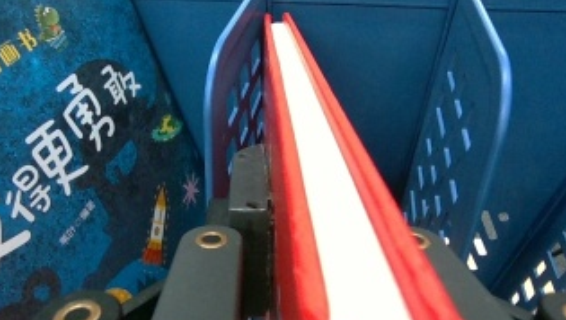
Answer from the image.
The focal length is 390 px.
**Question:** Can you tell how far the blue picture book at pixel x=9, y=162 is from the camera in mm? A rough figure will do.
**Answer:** 128 mm

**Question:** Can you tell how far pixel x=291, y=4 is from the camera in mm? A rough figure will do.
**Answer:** 177 mm

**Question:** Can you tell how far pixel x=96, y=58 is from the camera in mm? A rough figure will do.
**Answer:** 165 mm

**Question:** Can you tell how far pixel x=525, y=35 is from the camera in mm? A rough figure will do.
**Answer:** 171 mm

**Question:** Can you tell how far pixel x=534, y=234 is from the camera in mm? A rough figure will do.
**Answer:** 247 mm

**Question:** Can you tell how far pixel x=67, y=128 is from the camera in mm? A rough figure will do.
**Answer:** 151 mm

